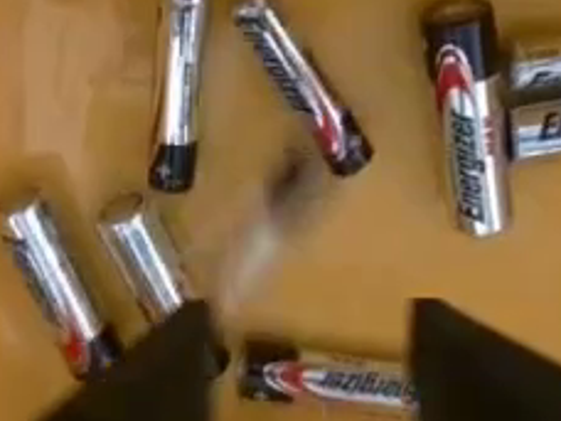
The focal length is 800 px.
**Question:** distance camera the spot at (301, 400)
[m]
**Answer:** 0.186 meters

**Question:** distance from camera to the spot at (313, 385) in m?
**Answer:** 0.185 meters

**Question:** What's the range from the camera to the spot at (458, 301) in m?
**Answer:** 0.188 meters

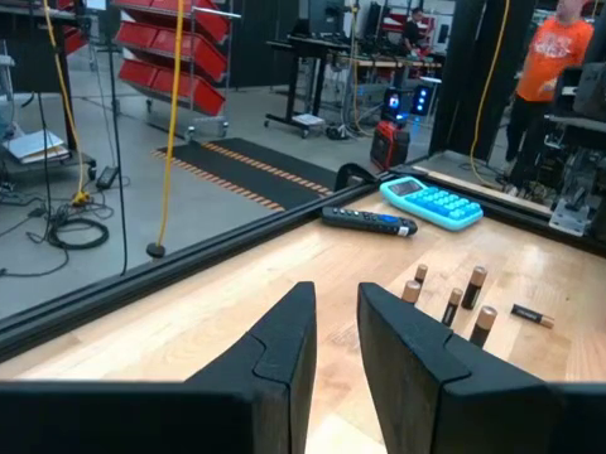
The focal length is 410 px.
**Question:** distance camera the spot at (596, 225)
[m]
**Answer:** 0.616 meters

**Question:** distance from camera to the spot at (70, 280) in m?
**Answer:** 1.705 meters

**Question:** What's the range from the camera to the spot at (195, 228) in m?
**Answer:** 2.202 meters

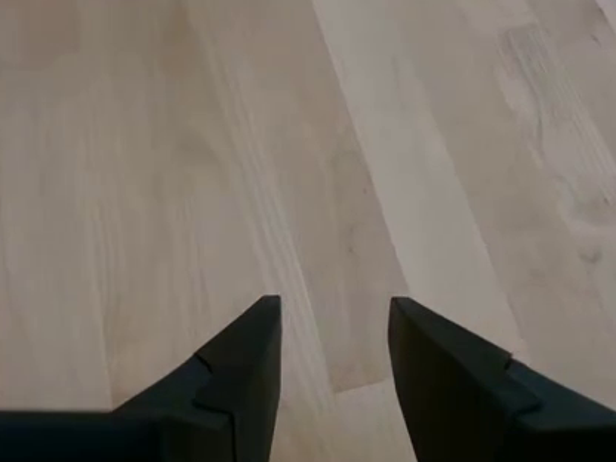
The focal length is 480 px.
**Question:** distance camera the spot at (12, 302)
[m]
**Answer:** 0.214 meters

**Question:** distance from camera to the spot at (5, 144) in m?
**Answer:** 0.243 meters

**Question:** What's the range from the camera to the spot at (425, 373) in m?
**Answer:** 0.083 meters

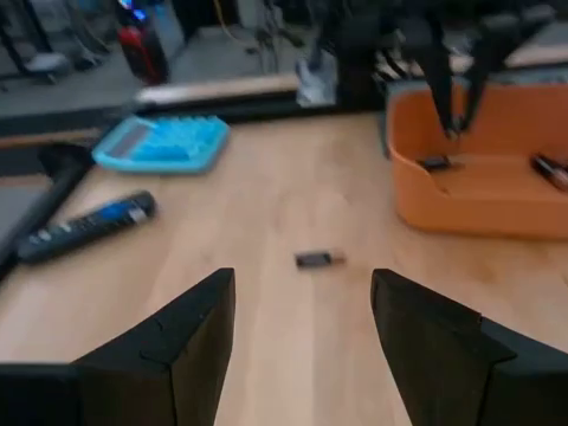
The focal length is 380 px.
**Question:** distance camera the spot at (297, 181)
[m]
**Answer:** 0.419 meters

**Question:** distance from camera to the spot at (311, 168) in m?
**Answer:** 0.437 meters

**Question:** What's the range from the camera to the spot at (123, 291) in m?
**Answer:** 0.327 meters

